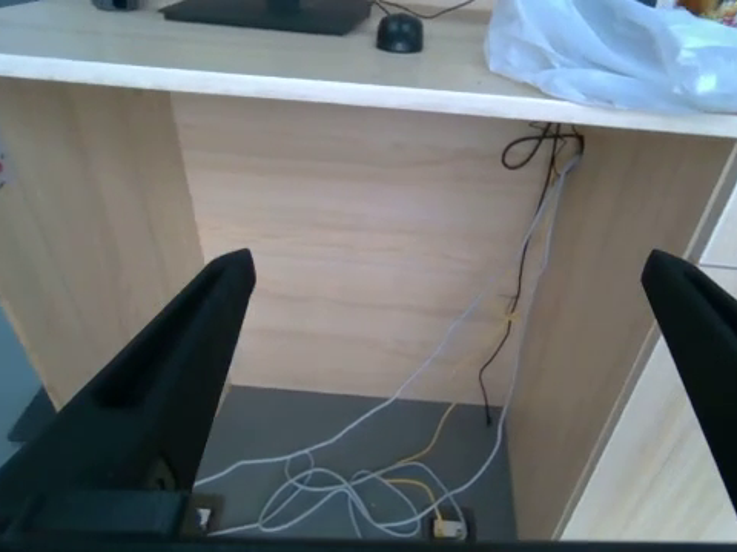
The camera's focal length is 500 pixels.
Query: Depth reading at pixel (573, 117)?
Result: Approximately 16.6 inches.
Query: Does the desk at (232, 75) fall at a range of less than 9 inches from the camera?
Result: No.
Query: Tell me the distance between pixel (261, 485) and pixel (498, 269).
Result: Approximately 28.8 inches.
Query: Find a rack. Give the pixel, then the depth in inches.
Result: No rack in view.
